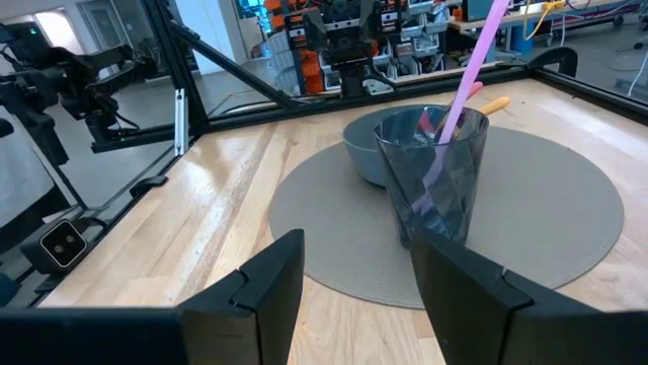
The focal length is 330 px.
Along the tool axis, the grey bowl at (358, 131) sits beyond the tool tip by 36.2 cm.
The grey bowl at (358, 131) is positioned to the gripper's right.
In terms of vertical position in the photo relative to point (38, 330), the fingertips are further up.
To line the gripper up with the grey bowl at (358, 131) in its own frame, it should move 3.3 cm right and 3.7 cm down.
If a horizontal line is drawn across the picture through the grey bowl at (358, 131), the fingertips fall below it.
